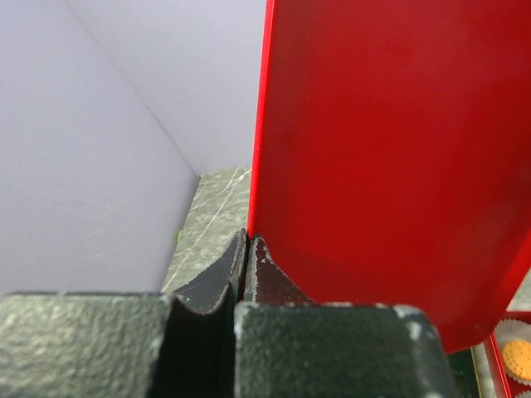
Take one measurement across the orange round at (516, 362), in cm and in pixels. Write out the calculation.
Physical size ≈ 4.5 cm
Opposite edges: (516, 340), (516, 376)
Apparent size = 376 − 340 = 36 px
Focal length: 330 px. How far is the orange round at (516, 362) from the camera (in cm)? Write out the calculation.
Distance = focal length × physical size ÷ apparent size = 330 × 4.5 ÷ 36 = 41.2 cm
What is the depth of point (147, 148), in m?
0.775
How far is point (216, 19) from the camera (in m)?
0.600
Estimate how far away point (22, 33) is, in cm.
53.1
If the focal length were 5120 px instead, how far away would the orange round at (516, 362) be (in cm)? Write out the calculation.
Distance = focal length × physical size ÷ apparent size = 5120 × 4.5 ÷ 36 = 640.0 cm
